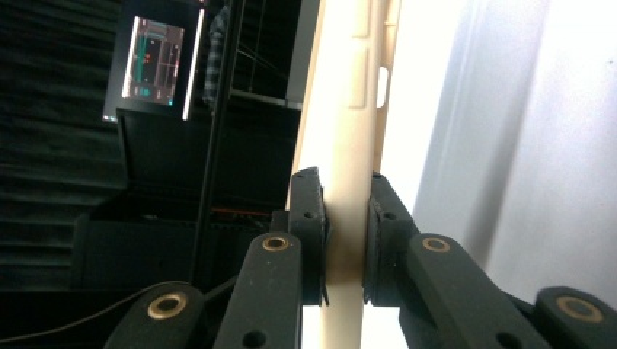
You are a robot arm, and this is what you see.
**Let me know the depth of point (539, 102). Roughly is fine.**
Its depth is about 14 centimeters.

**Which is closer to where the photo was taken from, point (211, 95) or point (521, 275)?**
Point (521, 275), by the look of it.

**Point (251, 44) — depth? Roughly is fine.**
It's roughly 179 centimeters from the lens.

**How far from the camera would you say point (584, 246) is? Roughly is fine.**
I'd say 11 centimeters.

